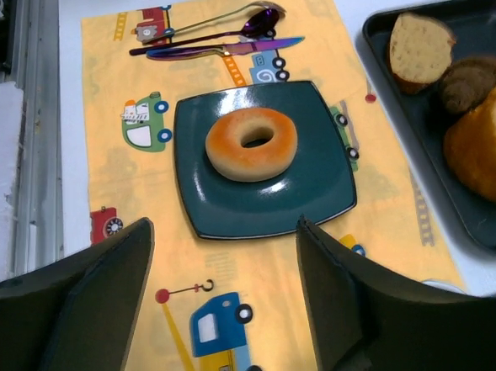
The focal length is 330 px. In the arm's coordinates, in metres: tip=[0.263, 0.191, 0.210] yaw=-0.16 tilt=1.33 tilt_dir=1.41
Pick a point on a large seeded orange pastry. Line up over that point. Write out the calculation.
Large seeded orange pastry: at (477, 140)
Spot straight below the gripper: (228, 289)
Offset right in the picture: about 0.253 m
Offset up in the picture: about 0.141 m
Picture right, in the arm's axes = (cos(yaw), sin(yaw)) = (cos(-0.16), sin(-0.16)) = (0.987, -0.159)
Picture up, in the arm's axes = (-sin(yaw), cos(yaw)) = (0.159, 0.987)
Move = offset right * picture right + offset up * picture up = 0.253 * (0.987, -0.159) + 0.141 * (0.159, 0.987) = (0.272, 0.099) m
New position = tip + move = (0.263, 0.191) + (0.272, 0.099) = (0.535, 0.290) m
Distance to move = sqrt(0.272^2 + 0.099^2) = 0.289 m
Lined up to begin with (within 0.02 m)? 0.289 >= 0.02, so no
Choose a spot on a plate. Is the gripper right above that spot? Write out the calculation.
Plate: at (226, 209)
Spot straight below the gripper: (228, 289)
Offset right in the picture: about -0.004 m
Offset up in the picture: about 0.076 m
Picture right, in the arm's axes = (cos(yaw), sin(yaw)) = (cos(-0.16), sin(-0.16)) = (0.987, -0.159)
Picture up, in the arm's axes = (-sin(yaw), cos(yaw)) = (0.159, 0.987)
Move = offset right * picture right + offset up * picture up = -0.004 * (0.987, -0.159) + 0.076 * (0.159, 0.987) = (0.008, 0.076) m
New position = tip + move = (0.263, 0.191) + (0.008, 0.076) = (0.271, 0.267) m
Distance to move = sqrt(0.008^2 + 0.076^2) = 0.076 m
Lined up (within 0.02 m)? 0.076 >= 0.02, so no
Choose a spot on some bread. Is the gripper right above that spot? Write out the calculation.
Bread: at (422, 42)
Spot straight below the gripper: (228, 289)
Offset right in the picture: about 0.243 m
Offset up in the picture: about 0.304 m
Picture right, in the arm's axes = (cos(yaw), sin(yaw)) = (cos(-0.16), sin(-0.16)) = (0.987, -0.159)
Picture up, in the arm's axes = (-sin(yaw), cos(yaw)) = (0.159, 0.987)
Move = offset right * picture right + offset up * picture up = 0.243 * (0.987, -0.159) + 0.304 * (0.159, 0.987) = (0.288, 0.261) m
New position = tip + move = (0.263, 0.191) + (0.288, 0.261) = (0.551, 0.452) m
Distance to move = sqrt(0.288^2 + 0.261^2) = 0.389 m
Lined up (within 0.02 m)? 0.389 >= 0.02, so no
